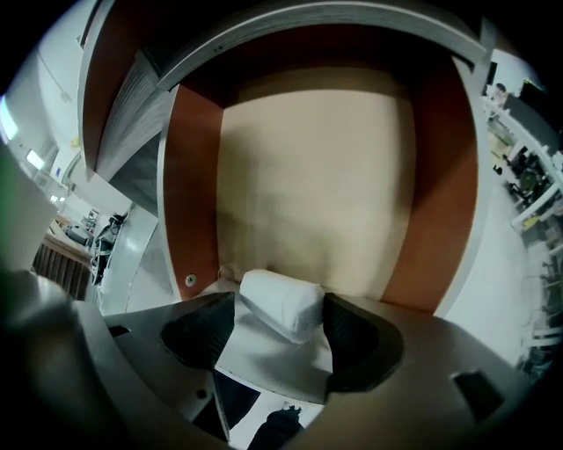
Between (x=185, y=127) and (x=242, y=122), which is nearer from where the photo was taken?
(x=185, y=127)

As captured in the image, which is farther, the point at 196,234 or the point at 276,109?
the point at 196,234

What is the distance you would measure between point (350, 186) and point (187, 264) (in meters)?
0.143

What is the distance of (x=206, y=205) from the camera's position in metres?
0.111

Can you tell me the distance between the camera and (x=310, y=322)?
0.074m

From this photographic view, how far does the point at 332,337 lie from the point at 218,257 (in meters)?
0.129

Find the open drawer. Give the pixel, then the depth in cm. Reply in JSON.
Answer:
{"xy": [190, 193], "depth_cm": 9.3}

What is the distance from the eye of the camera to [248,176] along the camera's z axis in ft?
0.344

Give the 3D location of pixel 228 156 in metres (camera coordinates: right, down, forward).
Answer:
(-0.046, -0.064, 0.107)

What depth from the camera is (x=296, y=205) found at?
0.321 feet

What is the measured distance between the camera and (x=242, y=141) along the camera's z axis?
9.9 centimetres

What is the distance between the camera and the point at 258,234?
114mm

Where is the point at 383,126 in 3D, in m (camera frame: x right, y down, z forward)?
(0.072, -0.070, 0.064)

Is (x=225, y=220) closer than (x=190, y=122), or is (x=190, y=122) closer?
(x=190, y=122)

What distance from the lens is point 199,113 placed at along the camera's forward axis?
0.077m

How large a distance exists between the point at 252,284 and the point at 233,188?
8.2 centimetres

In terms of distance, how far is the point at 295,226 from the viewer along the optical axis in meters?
0.102

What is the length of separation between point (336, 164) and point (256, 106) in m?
0.083
